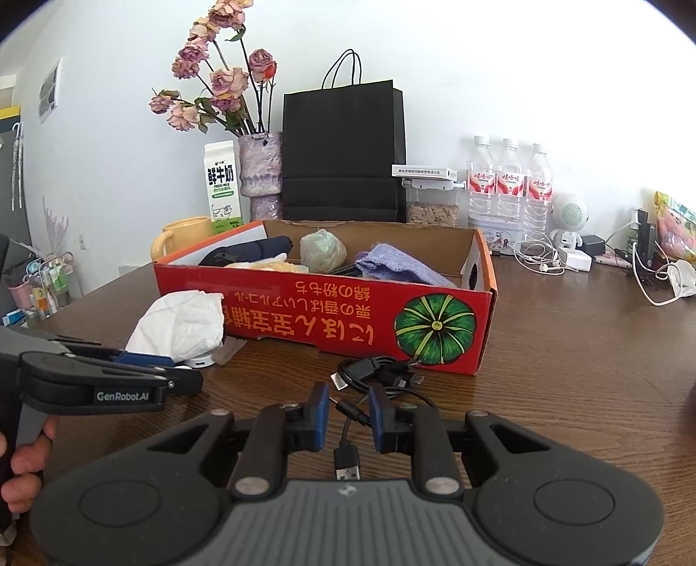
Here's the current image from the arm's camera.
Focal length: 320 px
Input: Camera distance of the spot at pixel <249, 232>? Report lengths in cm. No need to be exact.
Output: 46
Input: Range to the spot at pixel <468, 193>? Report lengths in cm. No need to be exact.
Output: 60
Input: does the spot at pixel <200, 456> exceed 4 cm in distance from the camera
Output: yes
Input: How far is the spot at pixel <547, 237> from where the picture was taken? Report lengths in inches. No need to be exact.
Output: 23
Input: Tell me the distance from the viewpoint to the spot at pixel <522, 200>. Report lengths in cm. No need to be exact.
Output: 57
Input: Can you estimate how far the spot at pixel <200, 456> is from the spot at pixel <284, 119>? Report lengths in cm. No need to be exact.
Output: 71
